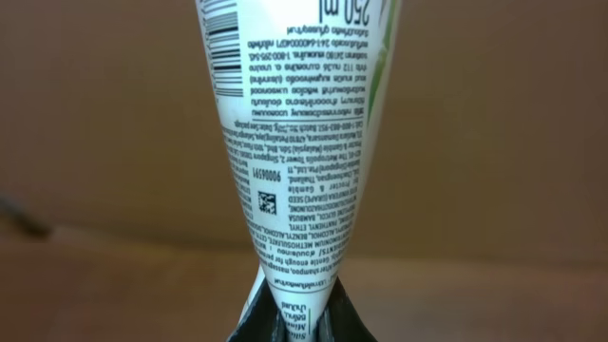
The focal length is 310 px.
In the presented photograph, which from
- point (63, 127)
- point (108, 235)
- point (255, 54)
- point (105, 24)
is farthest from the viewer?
point (108, 235)

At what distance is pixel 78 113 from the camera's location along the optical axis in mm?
477

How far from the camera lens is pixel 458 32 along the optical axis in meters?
0.322

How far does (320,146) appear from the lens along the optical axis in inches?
2.25

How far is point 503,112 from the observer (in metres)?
0.373

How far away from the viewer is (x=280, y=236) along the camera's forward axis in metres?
0.063

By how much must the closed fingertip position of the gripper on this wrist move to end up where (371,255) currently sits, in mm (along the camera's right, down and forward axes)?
(140, 135, 516)

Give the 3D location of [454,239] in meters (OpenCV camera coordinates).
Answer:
(0.275, 0.126, 0.550)

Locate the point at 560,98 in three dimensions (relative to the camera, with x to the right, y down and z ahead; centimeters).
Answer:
(29.8, -8.2, 35.0)

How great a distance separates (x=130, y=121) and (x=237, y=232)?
0.287 metres

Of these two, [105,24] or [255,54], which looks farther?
[105,24]

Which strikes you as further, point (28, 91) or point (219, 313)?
point (219, 313)

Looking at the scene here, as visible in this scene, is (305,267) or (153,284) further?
(153,284)

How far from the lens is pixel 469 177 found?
0.450 meters

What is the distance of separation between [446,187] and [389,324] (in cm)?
24.4

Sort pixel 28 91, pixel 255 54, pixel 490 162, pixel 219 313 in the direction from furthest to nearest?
pixel 219 313 > pixel 28 91 > pixel 490 162 > pixel 255 54

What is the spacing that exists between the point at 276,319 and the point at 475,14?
358 millimetres

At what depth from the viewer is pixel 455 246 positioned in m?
0.562

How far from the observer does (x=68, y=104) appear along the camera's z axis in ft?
1.536

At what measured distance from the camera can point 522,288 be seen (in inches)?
20.47

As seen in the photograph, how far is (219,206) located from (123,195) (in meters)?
0.197

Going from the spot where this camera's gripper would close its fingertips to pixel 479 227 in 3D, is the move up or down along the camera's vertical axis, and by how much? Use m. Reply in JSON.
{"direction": "down", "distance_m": 0.064}

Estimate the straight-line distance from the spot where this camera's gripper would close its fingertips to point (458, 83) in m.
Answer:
0.348

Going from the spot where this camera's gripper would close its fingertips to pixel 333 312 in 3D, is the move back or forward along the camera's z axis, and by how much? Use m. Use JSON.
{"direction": "back", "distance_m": 0.030}

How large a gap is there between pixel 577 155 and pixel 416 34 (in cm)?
27.7

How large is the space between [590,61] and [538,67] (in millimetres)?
46

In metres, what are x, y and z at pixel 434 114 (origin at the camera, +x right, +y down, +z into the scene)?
(0.169, -0.069, 0.388)
